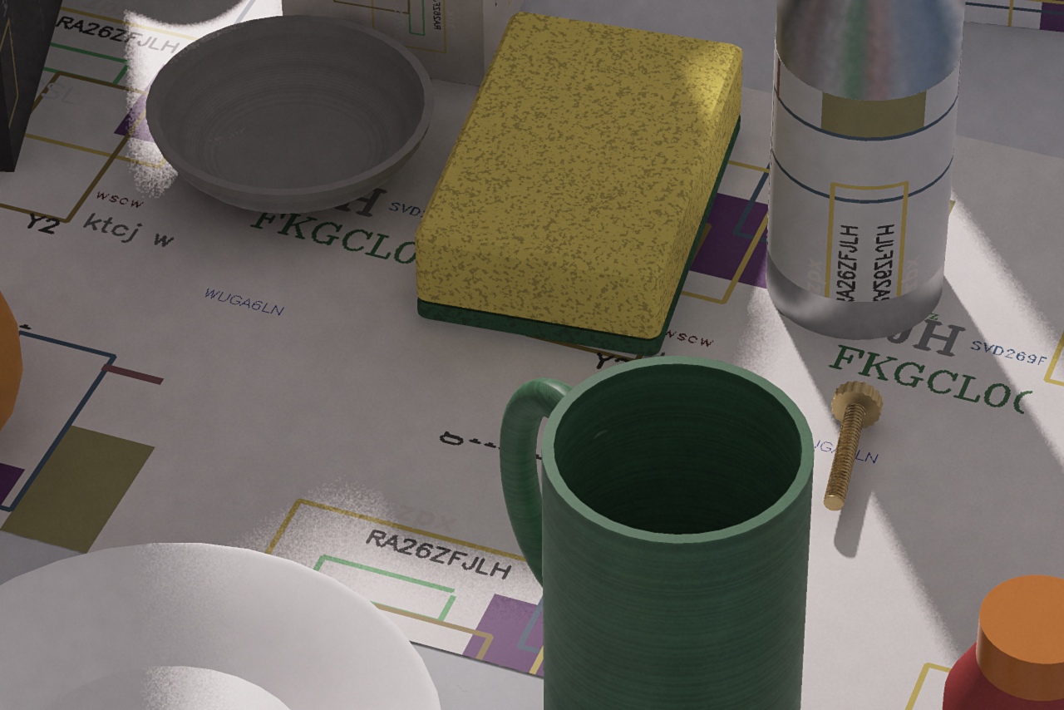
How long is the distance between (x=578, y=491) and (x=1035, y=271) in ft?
0.774

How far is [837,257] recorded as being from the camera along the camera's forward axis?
3.846ft

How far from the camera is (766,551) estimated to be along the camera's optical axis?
98.5cm

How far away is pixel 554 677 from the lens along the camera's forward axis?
103.3 cm

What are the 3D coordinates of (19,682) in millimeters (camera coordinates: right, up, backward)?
(-137, -88, -1080)

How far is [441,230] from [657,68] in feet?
0.328

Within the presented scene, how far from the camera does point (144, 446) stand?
116.1 centimetres

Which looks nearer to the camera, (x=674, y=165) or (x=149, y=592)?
(x=149, y=592)

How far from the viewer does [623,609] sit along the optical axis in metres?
0.993

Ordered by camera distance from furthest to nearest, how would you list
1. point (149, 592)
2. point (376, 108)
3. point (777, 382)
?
1. point (376, 108)
2. point (777, 382)
3. point (149, 592)

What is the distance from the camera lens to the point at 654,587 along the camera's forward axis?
0.984 m

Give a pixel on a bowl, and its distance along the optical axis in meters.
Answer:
[290,112], 1.268 meters

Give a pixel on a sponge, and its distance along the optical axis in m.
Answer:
[580,184], 1.196 m

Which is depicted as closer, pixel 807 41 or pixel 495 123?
pixel 807 41

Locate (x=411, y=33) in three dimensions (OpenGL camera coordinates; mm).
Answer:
(-38, 101, -1275)

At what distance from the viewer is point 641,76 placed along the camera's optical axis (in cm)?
123.4

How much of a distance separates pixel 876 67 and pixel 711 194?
12.1 centimetres

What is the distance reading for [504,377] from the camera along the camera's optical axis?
118.2 centimetres

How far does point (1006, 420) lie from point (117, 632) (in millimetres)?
265
